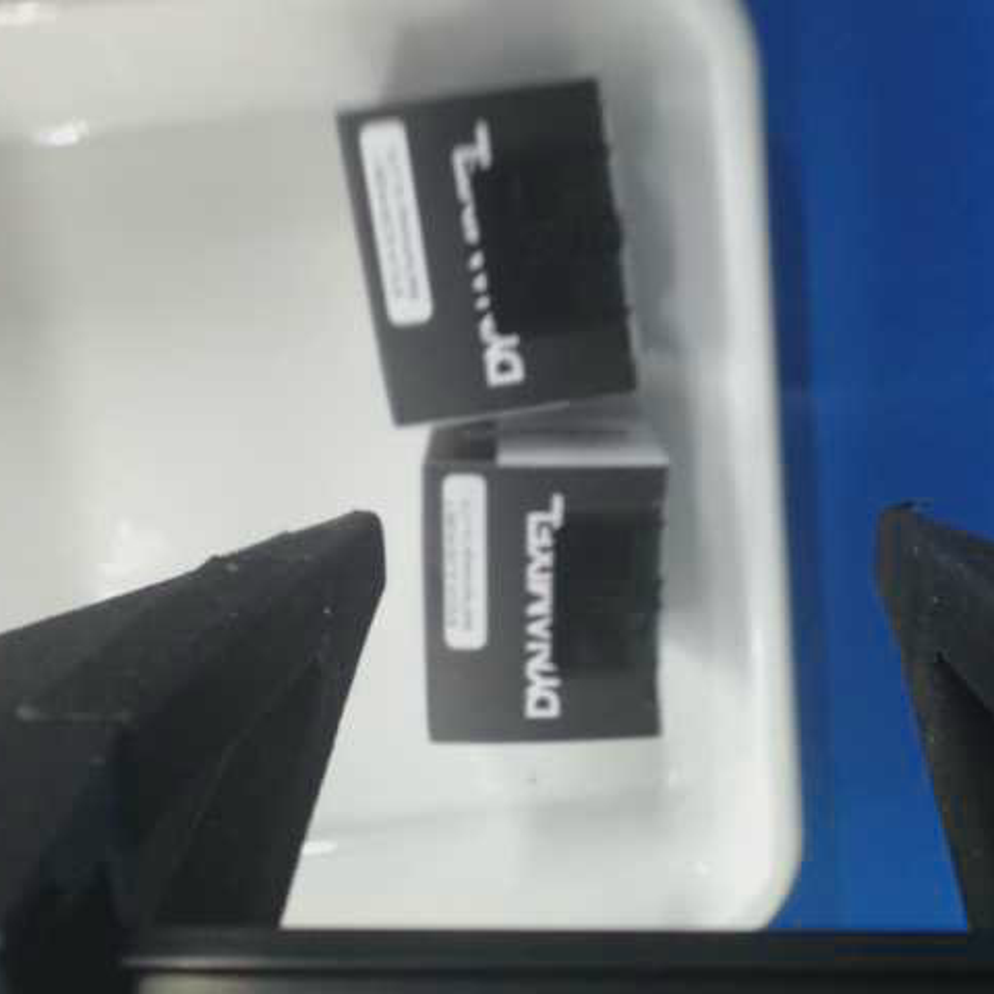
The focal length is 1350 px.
The real width of the black box at [485, 212] is roughly 47 mm.
The depth of the black box at [485, 212] is 243 mm.
